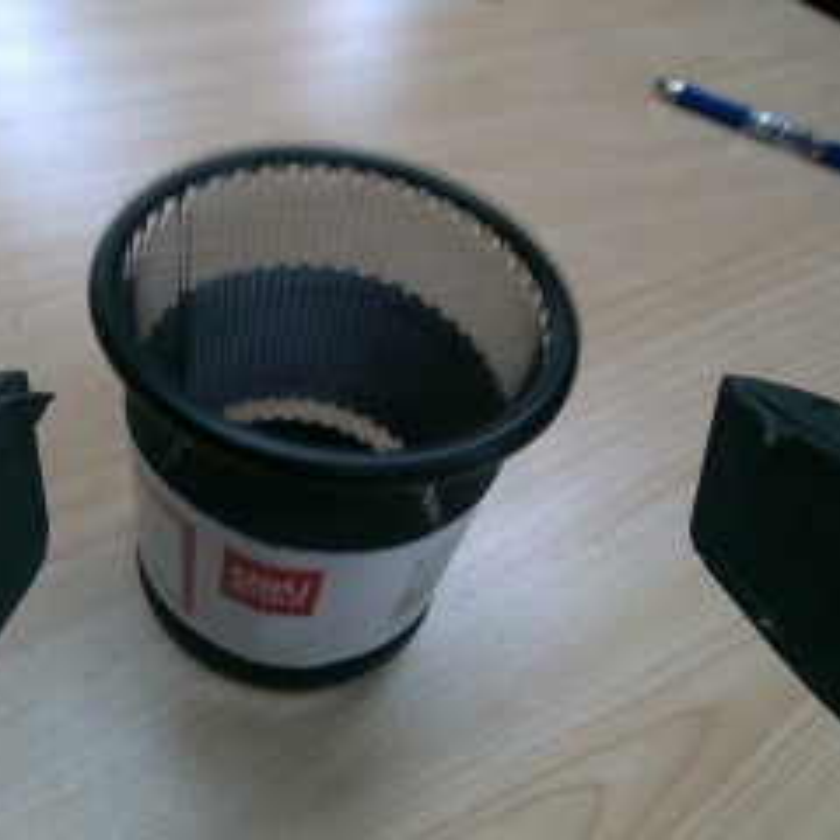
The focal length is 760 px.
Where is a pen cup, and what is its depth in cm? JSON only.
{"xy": [334, 313], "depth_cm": 18.8}
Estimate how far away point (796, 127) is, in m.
0.42
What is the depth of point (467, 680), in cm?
20.0
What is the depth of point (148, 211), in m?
0.15
